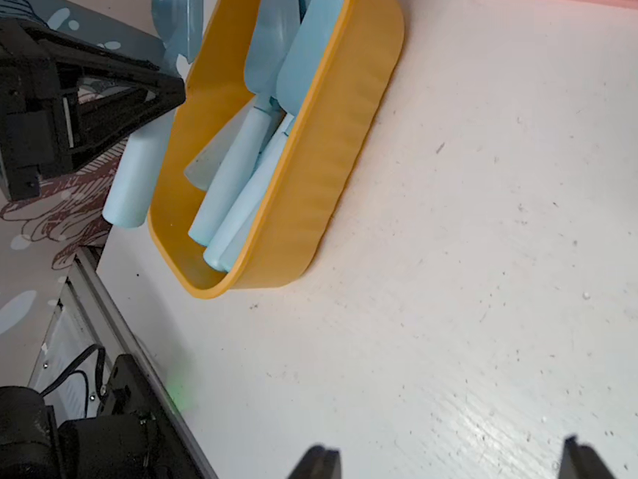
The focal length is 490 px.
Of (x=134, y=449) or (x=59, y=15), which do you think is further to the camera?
(x=59, y=15)

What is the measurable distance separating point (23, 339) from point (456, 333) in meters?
0.66

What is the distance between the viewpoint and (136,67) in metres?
0.33

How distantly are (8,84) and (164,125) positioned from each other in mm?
99

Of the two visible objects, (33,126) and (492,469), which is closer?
(492,469)

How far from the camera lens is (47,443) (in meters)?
0.45

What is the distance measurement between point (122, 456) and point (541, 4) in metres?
0.46

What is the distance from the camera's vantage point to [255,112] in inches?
15.53

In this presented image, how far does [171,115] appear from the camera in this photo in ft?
1.20

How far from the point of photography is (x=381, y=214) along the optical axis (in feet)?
1.09

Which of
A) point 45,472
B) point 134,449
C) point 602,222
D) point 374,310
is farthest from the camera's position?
point 134,449

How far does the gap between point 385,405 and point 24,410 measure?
0.957ft

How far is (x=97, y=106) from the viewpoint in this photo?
0.33m

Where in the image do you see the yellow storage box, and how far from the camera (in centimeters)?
(347,119), 32.7 centimeters

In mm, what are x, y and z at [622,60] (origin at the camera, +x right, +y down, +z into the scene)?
(153, -84, 214)

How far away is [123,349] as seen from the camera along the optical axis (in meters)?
0.60

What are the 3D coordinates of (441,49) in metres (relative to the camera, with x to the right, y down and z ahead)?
(0.082, -0.117, 0.309)

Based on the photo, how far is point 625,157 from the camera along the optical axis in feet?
0.69
